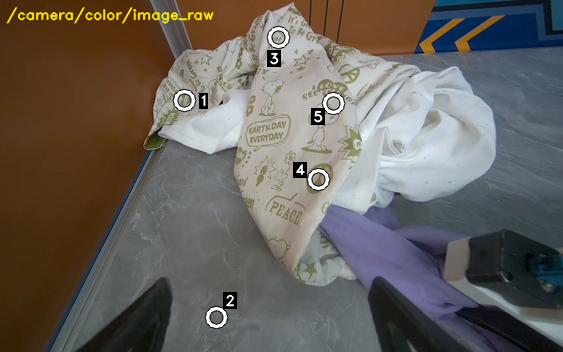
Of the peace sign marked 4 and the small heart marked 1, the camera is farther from the small heart.
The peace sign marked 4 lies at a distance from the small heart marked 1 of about 37.9 centimetres.
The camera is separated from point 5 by 22.1 centimetres.
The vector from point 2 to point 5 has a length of 25.8 centimetres.
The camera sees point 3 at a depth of 30.0 centimetres.
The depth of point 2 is 23.2 centimetres.
